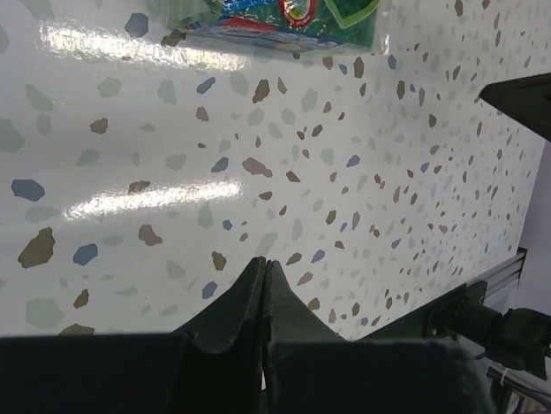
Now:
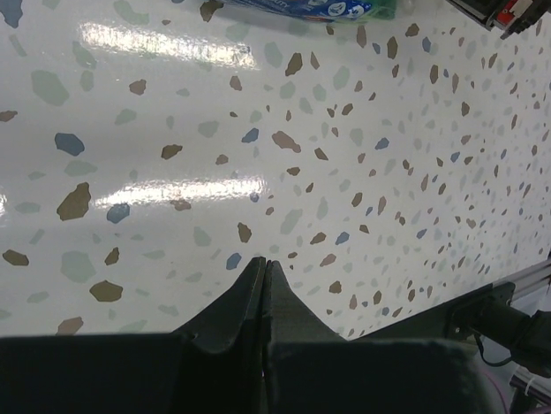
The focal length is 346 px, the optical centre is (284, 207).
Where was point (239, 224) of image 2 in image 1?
[213, 253]
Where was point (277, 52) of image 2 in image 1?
[243, 80]
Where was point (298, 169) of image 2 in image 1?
[270, 193]
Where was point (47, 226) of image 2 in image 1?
[8, 275]
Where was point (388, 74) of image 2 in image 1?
[355, 93]
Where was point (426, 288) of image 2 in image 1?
[403, 295]
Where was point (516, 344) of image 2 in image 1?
[490, 340]
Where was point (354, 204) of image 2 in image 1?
[328, 222]
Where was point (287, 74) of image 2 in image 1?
[254, 101]
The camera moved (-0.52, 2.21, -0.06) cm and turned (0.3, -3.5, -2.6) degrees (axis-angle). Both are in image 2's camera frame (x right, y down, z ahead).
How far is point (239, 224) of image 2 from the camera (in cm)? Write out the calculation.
Same point in image 1: (213, 253)
Lens distortion: small
Without the rotation = (213, 253) rotated by (-0.3, 3.5, 2.6) degrees = (233, 252)
Parallax in y = 252 - 224 = 28 px
Pixels from centre = 252 - 207 = 45 px
Depth = (focal length · move down - pixels from centre · move ahead) / parallax = (346 · 2.21 - 45 · (-0.06)) / 28 = (764.66 - (-2.7)) / 28 = 767.36 / 28 = 27.4 cm
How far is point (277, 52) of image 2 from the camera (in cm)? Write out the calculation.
Same point in image 1: (243, 80)
Lens distortion: small
Without the rotation = (243, 80) rotated by (-0.3, 3.5, 2.6) degrees = (270, 81)
Parallax in y = 81 - 52 = 29 px
Pixels from centre = 81 - 207 = -126 px
Depth = (focal length · move down - pixels from centre · move ahead) / parallax = (346 · 2.21 - (-126) · (-0.06)) / 29 = (764.66 - 7.56) / 29 = 757.1 / 29 = 26.1 cm
